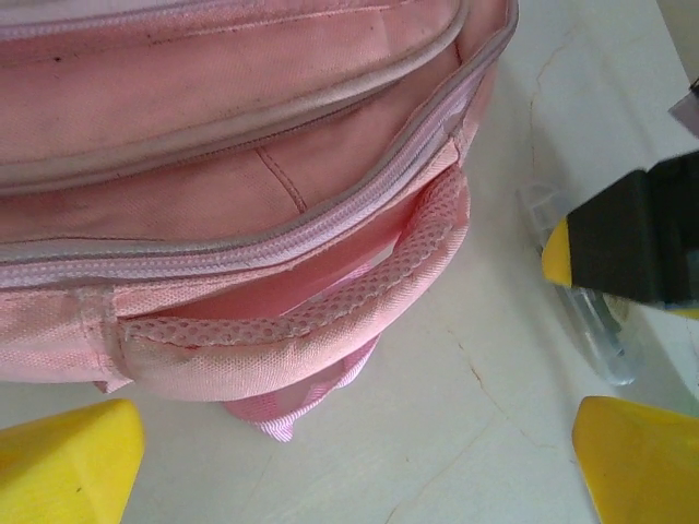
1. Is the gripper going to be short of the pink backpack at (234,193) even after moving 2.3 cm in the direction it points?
Yes.
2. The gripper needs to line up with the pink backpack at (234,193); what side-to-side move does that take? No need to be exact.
Left: 4 cm.
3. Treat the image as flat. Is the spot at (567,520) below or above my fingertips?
Below.
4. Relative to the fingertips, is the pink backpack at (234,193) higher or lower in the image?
Higher.
